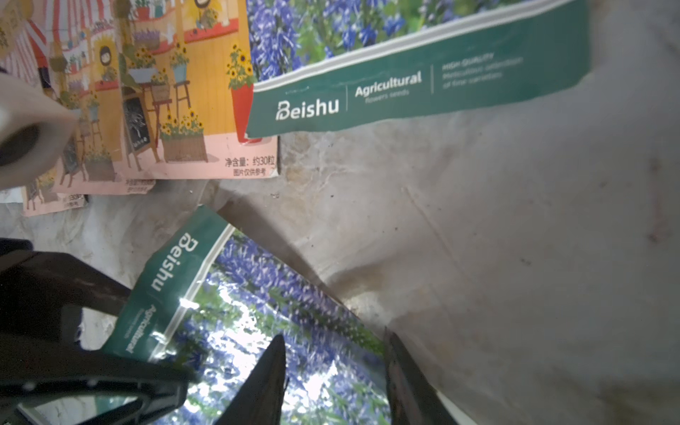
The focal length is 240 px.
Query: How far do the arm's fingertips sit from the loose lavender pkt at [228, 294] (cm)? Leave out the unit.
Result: 5.2
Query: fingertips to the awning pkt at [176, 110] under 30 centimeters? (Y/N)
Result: Y.
